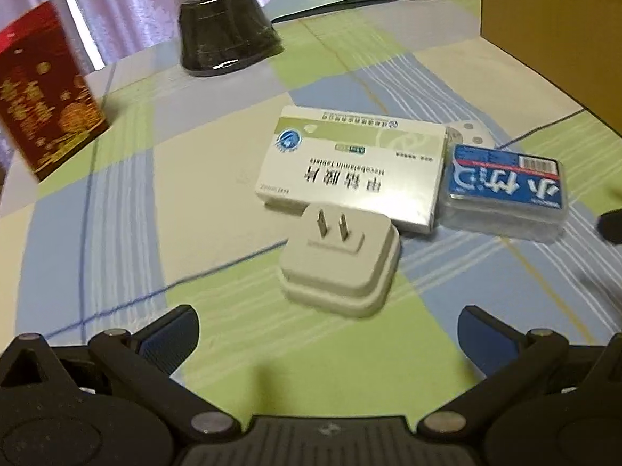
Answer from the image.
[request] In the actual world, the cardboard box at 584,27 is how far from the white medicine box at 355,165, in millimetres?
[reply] 248 mm.
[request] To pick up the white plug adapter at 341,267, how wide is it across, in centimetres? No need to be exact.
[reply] 6 cm.
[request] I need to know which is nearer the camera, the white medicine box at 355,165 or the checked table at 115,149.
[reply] The white medicine box.
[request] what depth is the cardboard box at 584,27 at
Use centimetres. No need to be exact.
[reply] 27 cm.
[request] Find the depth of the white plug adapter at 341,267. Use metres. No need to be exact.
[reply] 0.21 m.
